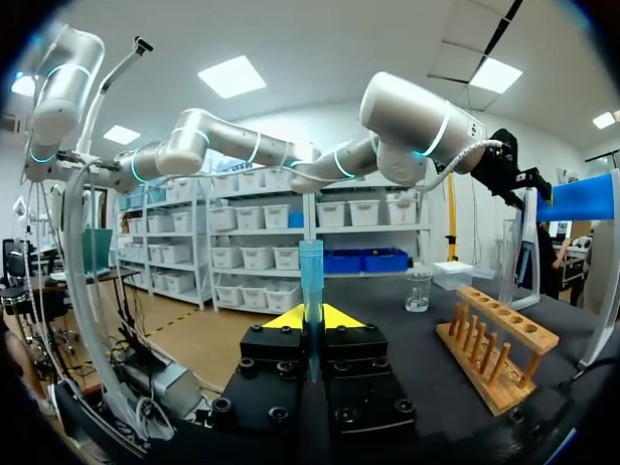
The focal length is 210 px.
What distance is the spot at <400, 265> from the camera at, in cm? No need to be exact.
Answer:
178 centimetres
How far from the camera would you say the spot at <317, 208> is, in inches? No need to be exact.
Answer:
80 inches
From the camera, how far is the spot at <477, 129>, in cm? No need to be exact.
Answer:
20 centimetres
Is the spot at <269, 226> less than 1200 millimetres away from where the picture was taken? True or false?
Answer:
false
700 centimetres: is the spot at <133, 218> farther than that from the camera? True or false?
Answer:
false
